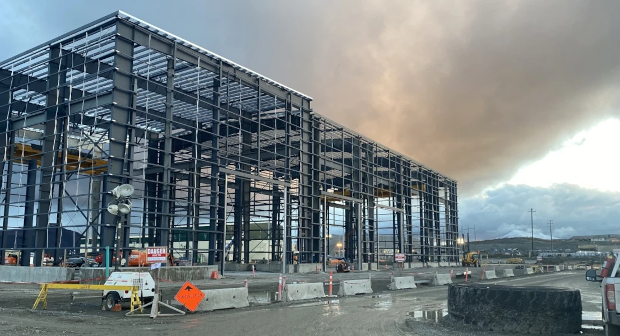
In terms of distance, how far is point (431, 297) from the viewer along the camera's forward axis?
2397 centimetres

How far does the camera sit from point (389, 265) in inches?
2982

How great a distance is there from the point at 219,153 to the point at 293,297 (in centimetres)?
3262

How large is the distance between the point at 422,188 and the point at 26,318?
69.2 metres

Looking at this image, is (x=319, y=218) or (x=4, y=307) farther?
(x=319, y=218)

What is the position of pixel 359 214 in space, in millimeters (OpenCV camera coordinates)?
(5942, 5539, 58219)

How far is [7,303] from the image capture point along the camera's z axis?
19125mm

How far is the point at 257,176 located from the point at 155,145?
15.0 metres

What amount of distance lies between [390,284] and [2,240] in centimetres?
3030

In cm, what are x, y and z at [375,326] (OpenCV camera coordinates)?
(187, 449, 1377)

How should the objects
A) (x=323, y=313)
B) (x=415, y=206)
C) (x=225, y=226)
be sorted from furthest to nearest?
(x=415, y=206) → (x=225, y=226) → (x=323, y=313)

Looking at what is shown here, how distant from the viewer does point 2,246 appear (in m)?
38.3

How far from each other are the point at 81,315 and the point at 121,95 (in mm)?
19654

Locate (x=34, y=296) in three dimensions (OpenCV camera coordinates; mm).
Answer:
(-12524, 5848, 22094)

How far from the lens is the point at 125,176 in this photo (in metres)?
31.4

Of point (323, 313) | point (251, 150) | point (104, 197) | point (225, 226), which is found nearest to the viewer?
point (323, 313)

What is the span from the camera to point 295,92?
163 ft

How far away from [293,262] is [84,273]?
93.7 ft

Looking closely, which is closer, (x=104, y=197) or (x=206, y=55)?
(x=104, y=197)

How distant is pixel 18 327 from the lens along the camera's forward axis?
42.0 ft

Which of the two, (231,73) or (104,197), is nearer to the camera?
(104,197)

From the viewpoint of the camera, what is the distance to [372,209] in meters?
63.2

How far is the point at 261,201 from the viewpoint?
59094mm
